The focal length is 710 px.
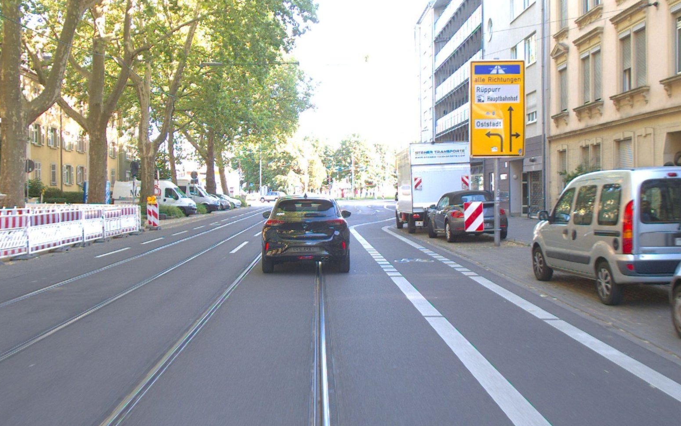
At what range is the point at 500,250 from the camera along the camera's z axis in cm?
1730

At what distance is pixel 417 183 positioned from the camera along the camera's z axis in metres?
25.3

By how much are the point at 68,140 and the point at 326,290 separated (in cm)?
5830

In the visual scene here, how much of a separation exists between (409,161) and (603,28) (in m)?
8.65

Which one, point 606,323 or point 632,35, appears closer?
point 606,323

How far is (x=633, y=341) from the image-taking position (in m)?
7.53

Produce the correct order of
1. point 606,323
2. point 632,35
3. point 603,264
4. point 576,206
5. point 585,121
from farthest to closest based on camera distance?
point 585,121, point 632,35, point 576,206, point 603,264, point 606,323

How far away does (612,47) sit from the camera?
83.0 feet

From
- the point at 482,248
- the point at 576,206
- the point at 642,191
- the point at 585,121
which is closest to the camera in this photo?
the point at 642,191

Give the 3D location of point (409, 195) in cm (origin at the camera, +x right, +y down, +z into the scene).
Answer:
(258, -62, 2631)

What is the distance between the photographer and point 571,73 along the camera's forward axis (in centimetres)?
2950

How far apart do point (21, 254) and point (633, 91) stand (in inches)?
757

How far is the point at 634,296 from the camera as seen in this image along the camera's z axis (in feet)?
29.8

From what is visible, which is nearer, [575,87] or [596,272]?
[596,272]

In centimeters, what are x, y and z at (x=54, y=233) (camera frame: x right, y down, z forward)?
(-781, 54, 1929)

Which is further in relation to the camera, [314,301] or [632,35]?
[632,35]

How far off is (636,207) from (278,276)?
6411mm

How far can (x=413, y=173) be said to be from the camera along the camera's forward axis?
25.2 metres

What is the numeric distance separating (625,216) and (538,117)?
2563 centimetres

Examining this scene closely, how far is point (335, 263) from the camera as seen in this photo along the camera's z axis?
1341cm

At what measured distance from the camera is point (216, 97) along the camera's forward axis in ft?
159

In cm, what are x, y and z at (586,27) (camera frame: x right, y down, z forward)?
(975, -699, 2787)

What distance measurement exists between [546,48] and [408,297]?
25.2 meters
